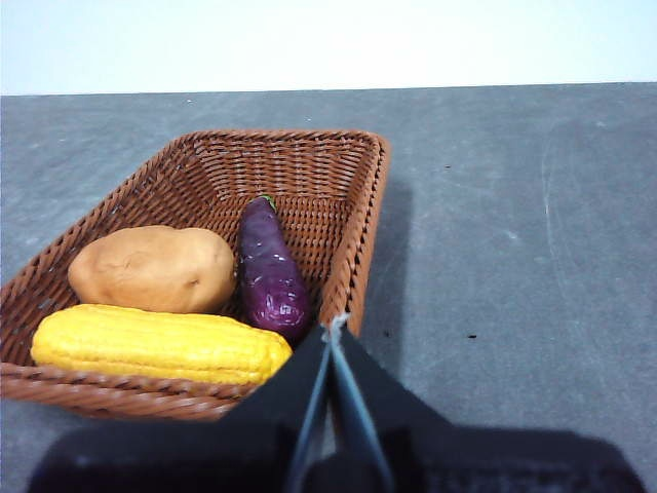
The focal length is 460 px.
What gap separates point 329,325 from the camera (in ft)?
0.413

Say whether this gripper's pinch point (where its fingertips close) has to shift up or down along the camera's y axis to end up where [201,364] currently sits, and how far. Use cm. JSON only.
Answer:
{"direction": "down", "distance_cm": 3.0}

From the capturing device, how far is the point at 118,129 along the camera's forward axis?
24.20 inches

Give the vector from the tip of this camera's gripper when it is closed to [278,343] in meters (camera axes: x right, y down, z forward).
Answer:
(-0.029, 0.024, 0.100)

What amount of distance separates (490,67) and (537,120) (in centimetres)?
15.6

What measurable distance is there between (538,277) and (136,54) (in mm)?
678

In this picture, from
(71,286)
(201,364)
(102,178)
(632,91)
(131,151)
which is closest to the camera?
(201,364)

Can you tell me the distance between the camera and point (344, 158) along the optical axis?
40.1cm

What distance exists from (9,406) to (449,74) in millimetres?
654

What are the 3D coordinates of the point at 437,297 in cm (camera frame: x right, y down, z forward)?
(7.0, 3.6, 31.9)

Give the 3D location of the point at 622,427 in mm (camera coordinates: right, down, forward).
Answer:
(144, 92, 233)

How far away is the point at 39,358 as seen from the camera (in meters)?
0.225

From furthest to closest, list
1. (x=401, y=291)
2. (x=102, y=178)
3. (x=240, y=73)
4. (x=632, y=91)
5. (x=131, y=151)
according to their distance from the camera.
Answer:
(x=240, y=73) > (x=632, y=91) > (x=131, y=151) > (x=102, y=178) > (x=401, y=291)

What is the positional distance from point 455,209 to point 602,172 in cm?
16.1

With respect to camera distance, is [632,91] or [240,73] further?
[240,73]

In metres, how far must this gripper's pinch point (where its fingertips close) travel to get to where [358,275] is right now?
0.110

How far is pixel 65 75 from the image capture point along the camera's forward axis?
74.7 cm

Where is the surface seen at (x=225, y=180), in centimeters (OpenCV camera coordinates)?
(-10.1, -5.9, 42.1)

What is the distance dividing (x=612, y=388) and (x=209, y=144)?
1.145 feet

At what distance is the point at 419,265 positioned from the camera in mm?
349

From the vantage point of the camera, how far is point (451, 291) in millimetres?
324

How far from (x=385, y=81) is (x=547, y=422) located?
58.0 cm

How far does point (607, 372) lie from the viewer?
0.859 ft

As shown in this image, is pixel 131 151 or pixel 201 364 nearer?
pixel 201 364

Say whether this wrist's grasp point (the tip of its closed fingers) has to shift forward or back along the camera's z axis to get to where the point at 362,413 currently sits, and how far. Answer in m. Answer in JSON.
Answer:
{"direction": "back", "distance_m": 0.050}

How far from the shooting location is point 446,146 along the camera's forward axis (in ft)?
1.717
